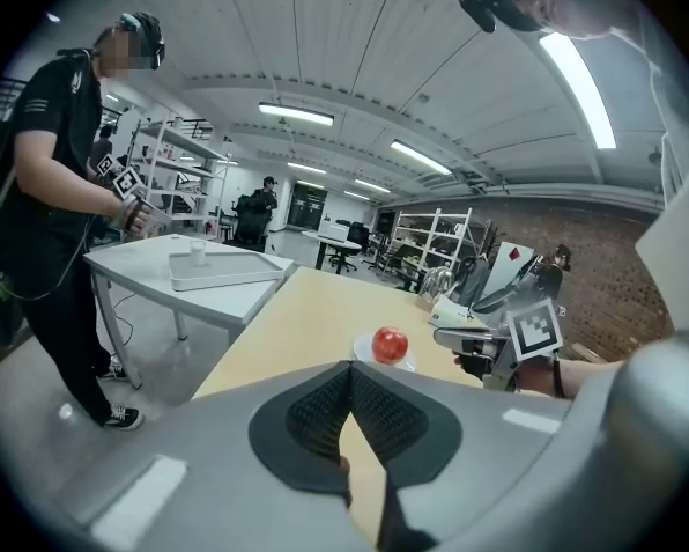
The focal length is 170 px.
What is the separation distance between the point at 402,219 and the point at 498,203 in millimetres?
2771

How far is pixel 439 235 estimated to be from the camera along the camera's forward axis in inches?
135.11

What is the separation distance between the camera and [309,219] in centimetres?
541.8

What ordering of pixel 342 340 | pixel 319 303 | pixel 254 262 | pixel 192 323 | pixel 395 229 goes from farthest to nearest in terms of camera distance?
pixel 395 229 > pixel 192 323 > pixel 254 262 > pixel 319 303 > pixel 342 340

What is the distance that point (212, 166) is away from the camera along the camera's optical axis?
2873 mm

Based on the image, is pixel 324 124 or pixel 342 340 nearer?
pixel 342 340

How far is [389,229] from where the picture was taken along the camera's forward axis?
4.895 metres

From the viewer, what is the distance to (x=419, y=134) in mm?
2070

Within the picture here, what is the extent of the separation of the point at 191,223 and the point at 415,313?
15.750 feet

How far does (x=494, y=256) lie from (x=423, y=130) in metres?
2.440

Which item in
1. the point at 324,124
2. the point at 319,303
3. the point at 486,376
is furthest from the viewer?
the point at 324,124

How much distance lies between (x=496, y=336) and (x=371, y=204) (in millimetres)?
5990

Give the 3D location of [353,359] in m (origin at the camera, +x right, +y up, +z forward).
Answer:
(0.019, -0.181, 0.356)

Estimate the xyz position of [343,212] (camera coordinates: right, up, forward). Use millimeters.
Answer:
(-22, 2099, 5567)

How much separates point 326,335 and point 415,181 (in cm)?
482.6

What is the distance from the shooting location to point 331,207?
5.429 m

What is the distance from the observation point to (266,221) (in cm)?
244.5

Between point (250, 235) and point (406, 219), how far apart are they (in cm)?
434.3

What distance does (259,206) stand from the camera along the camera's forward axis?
239.9 centimetres

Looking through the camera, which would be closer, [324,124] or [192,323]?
[192,323]

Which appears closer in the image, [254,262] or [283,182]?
[254,262]

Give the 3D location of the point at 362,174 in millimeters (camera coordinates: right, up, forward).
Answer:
(537, 3109, 4889)

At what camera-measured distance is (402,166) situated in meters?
3.812
